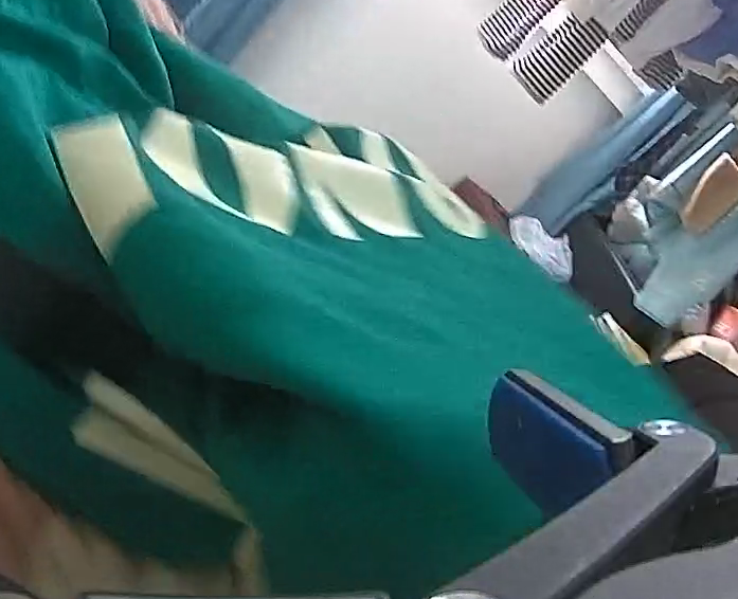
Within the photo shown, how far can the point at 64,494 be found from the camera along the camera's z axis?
0.331 metres

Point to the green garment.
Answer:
[46,122]

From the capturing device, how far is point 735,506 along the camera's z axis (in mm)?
93

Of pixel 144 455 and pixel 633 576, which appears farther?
pixel 144 455

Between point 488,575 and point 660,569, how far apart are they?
17 millimetres

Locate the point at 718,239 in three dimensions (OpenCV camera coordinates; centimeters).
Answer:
(86.7, -12.2, 184.0)

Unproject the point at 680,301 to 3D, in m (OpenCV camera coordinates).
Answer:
(0.779, 0.022, 1.894)

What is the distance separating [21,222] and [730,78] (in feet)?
5.114

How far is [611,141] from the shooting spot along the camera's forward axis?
2.609 metres

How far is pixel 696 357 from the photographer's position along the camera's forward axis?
107.6 cm

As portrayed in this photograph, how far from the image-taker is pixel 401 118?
259.9 cm

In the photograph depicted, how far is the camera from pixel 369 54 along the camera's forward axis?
2.468 m

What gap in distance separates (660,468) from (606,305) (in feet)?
7.434

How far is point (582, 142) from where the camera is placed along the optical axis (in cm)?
272.9

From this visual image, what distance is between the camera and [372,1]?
7.792 feet

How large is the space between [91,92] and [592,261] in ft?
6.865

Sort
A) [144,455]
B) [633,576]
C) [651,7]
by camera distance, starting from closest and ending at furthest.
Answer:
[633,576], [144,455], [651,7]
